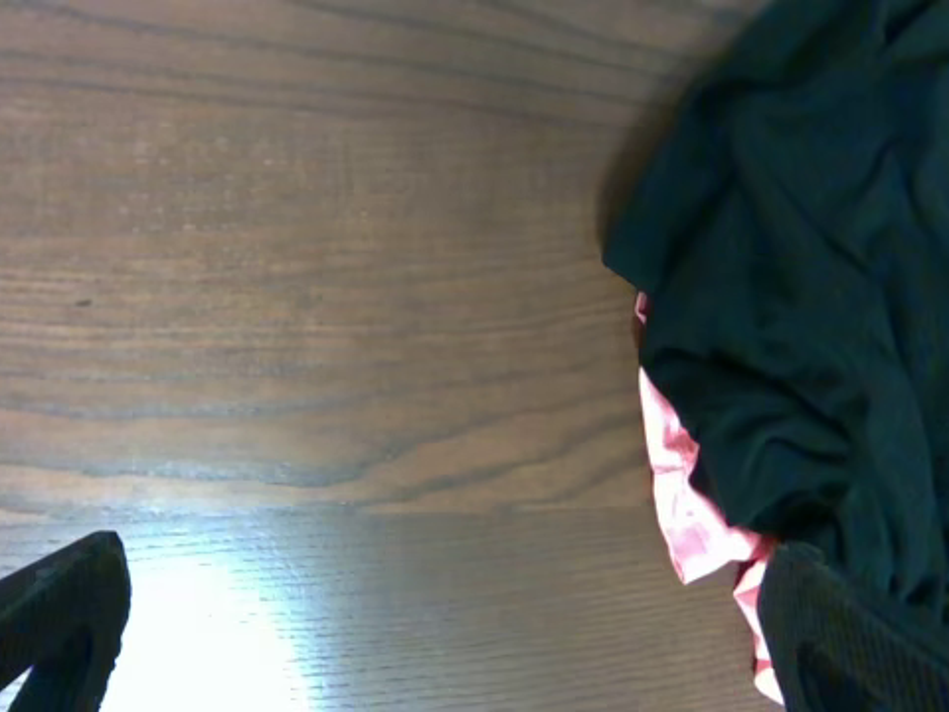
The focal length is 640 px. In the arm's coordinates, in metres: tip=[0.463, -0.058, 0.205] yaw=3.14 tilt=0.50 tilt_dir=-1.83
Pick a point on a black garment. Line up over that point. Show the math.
Black garment: at (886, 258)
Going straight down, the gripper lands at: (382, 450)
Gap right in the picture: about 0.244 m
Gap up in the picture: about 0.094 m
Picture right, in the arm's axes = (cos(yaw), sin(yaw)) = (cos(3.14), sin(3.14)) = (-1.000, 0.002)
Picture up, in the arm's axes = (-sin(yaw), cos(yaw)) = (-0.002, -1.000)
Move = gap right * picture right + gap up * picture up = 0.244 * (-1.000, 0.002) + 0.094 * (-0.002, -1.000) = (-0.244, -0.094) m
Target = tip + move = (0.463, -0.058) + (-0.244, -0.094) = (0.219, -0.152) m
Distance to move = sqrt((-0.244)^2 + (-0.094)^2) = 0.261 m
Already lined up (within 0.02 m)? 0.261 >= 0.02, so no
